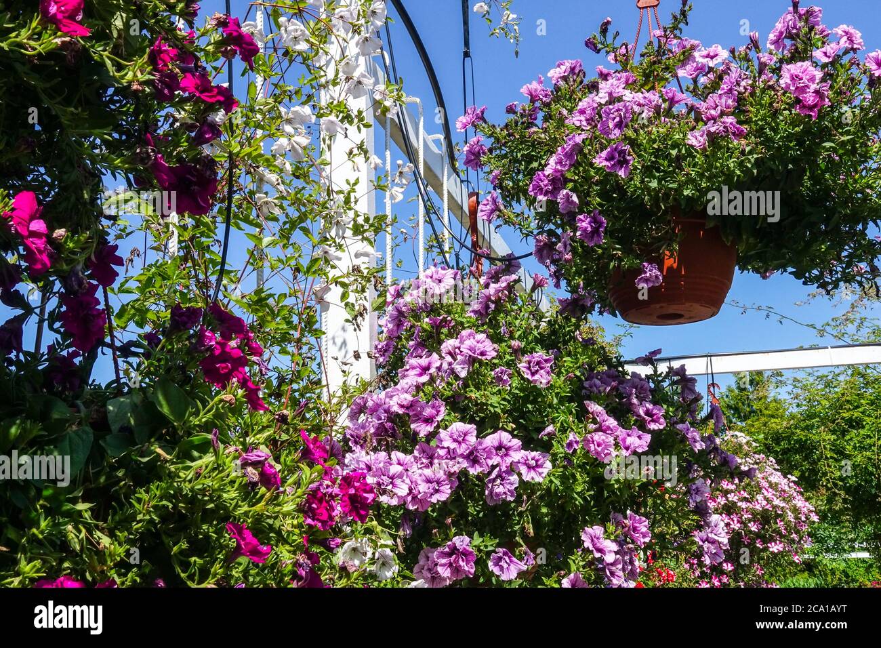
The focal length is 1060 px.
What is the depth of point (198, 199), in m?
1.504
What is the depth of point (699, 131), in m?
1.933
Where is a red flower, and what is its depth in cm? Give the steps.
Location: (84, 319)
Edge pixels: (82, 293), (87, 352)
Size in pixels = √((87 - 82)² + (352 - 293)²) = 59 px
Actual size ≈ 8.0 cm
Distance = focal length × actual size / size in pixels = 1060 × 8.0 / 59 = 143.7 cm
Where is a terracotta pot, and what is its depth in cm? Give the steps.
Location: (680, 279)
Edge pixels: (623, 318), (733, 245)
Size in pixels = √((733 - 623)² + (318 - 245)²) = 132 px
Actual size ≈ 25.8 cm
Distance = focal length × actual size / size in pixels = 1060 × 25.8 / 132 = 207.2 cm
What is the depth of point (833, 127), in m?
1.871
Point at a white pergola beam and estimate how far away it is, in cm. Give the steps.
Location: (437, 179)
Edge pixels: (373, 62), (543, 306)
Size in pixels = √((543 - 373)² + (306 - 62)²) = 297 px
Actual size ≈ 87.6 cm
Distance = focal length × actual size / size in pixels = 1060 × 87.6 / 297 = 312.6 cm
